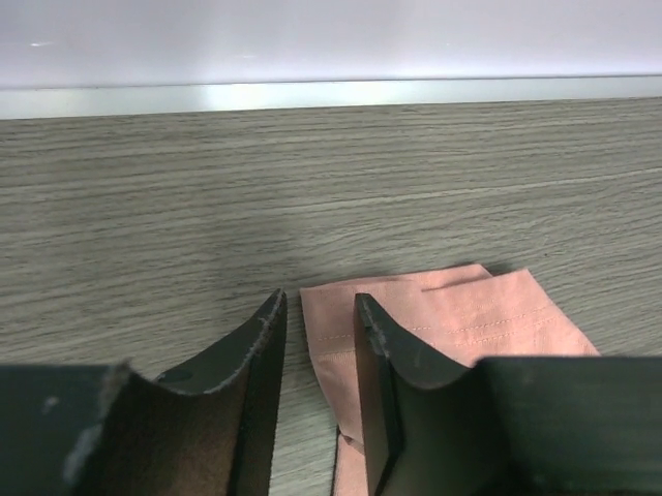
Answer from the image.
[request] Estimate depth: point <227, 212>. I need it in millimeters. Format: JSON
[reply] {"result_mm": 156}
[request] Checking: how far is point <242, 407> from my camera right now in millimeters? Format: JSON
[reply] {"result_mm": 65}
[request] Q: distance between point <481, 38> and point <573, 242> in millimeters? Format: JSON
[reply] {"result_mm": 107}
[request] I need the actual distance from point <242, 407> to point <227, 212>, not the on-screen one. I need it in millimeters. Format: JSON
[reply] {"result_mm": 103}
